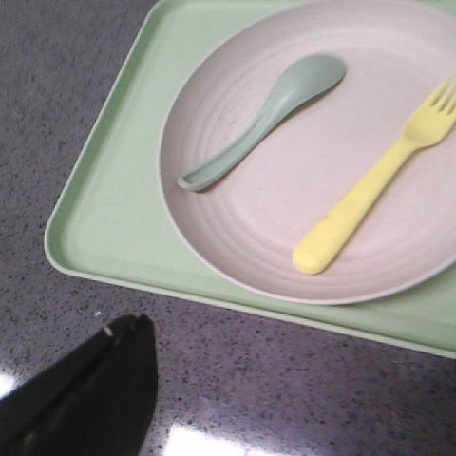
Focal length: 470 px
[request] How far ahead, along the approach direction, is the fork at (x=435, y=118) from the gripper fingers?
Options: 20.4 centimetres | 211.3 centimetres | 97.0 centimetres | 44.5 centimetres
[reply] 20.4 centimetres
[request] How far to the side of the end effector does the spoon lie?
[reply] 0.9 centimetres to the right.
[request] Please check if the fingers are aligned to the fork within 4 centimetres.
Options: Yes | No
[reply] No
[request] Figure out whether the plate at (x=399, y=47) lies left or right of the hand.
Options: right | left
[reply] right
